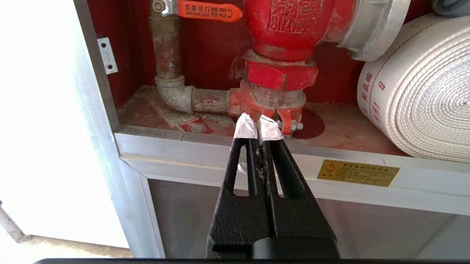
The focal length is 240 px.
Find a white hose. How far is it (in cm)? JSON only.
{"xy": [413, 86], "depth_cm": 26.6}
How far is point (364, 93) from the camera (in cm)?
33.8
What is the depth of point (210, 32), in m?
0.373
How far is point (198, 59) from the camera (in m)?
0.402
